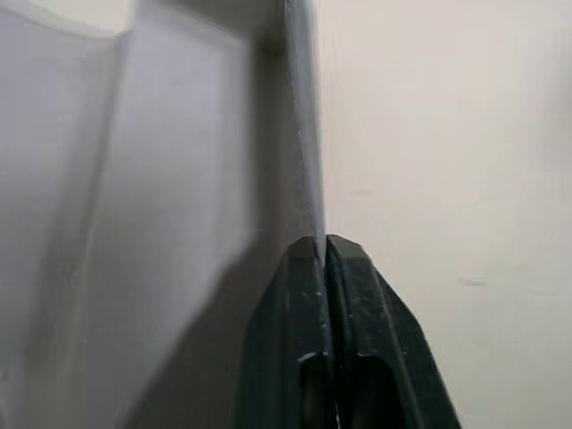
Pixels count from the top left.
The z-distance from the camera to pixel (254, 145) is 0.116 m.
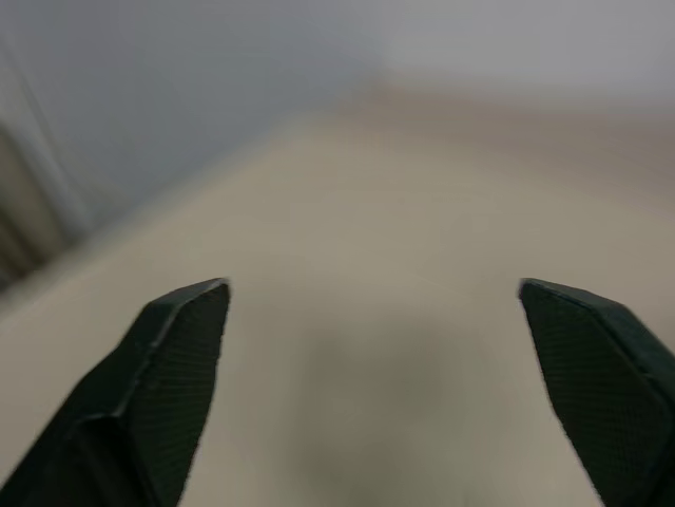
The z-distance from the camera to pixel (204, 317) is 0.085 m.
